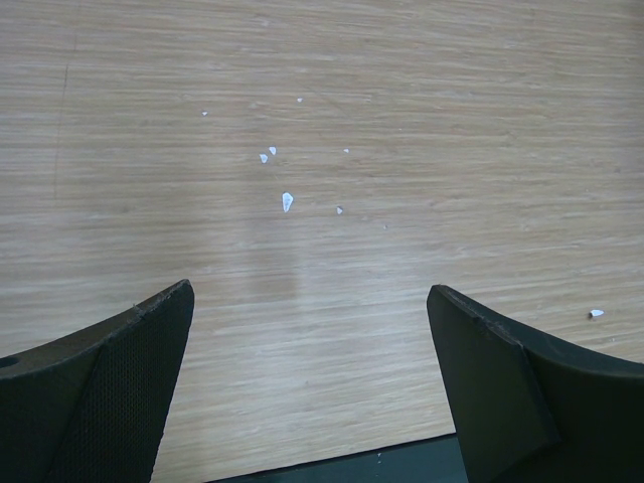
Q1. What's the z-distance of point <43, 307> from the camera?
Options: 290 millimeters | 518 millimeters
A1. 290 millimeters

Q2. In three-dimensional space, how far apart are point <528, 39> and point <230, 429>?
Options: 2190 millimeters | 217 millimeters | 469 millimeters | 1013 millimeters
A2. 469 millimeters

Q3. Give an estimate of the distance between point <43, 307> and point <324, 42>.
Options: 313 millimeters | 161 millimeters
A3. 313 millimeters

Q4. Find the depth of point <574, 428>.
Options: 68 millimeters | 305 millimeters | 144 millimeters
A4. 68 millimeters

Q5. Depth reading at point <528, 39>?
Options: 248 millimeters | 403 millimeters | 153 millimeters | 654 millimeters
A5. 403 millimeters

